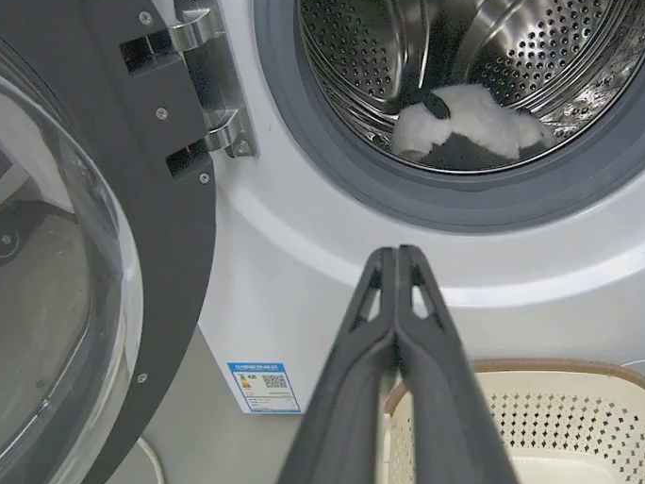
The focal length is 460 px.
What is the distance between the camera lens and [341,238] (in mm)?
444

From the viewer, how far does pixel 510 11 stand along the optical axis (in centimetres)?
60.1

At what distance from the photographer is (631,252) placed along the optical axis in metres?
0.387

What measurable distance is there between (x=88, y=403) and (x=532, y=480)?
19.09 inches

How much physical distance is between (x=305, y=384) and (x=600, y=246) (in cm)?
37.2

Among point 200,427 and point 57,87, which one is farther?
point 200,427

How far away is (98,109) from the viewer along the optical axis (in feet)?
0.922

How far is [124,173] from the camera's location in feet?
0.997

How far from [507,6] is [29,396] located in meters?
0.676

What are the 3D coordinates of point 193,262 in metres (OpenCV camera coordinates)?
(-0.097, 0.015, 0.368)

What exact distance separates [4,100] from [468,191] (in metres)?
0.354

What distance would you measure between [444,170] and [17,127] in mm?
365

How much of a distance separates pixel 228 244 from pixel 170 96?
0.167 m

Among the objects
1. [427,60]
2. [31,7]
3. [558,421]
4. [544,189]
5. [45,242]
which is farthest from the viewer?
[427,60]

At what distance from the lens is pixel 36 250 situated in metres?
0.296

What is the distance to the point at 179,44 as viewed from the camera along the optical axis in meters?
0.316

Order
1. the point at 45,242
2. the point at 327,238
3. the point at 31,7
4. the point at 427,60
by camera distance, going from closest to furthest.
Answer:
the point at 31,7 < the point at 45,242 < the point at 327,238 < the point at 427,60

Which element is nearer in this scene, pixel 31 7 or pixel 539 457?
pixel 31 7

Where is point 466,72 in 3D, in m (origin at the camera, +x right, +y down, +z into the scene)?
(0.214, -0.258, 0.663)

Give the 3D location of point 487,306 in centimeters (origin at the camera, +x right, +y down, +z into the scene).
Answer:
(16.3, 6.4, 44.2)

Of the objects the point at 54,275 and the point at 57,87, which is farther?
the point at 54,275

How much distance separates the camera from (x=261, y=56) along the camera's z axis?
0.347 meters

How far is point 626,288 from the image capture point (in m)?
0.397
